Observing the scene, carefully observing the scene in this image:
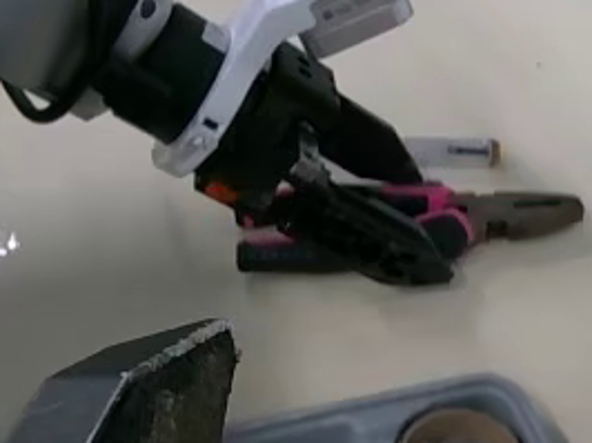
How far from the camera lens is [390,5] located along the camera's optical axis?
320mm

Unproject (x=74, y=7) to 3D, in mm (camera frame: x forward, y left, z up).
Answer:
(318, 73, 71)

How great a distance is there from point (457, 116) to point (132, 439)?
423 millimetres

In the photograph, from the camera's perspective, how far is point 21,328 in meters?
0.36

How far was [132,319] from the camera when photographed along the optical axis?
1.185 ft

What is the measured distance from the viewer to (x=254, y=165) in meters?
0.34

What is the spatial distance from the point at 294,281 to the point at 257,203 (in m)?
0.04

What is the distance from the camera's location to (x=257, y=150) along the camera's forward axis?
33.9 cm

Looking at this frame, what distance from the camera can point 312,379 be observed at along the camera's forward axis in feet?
1.06

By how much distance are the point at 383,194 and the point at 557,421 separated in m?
0.13

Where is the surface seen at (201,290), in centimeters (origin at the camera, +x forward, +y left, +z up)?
(37.2, 3.8, -2.9)

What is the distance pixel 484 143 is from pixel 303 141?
0.410ft

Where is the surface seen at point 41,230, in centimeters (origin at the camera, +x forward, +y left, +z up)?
(41.5, 11.2, -0.5)

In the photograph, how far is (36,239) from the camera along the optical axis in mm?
410

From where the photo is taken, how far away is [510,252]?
1.240ft

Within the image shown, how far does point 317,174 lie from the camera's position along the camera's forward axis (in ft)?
1.14

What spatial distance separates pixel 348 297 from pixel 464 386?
8.3 cm
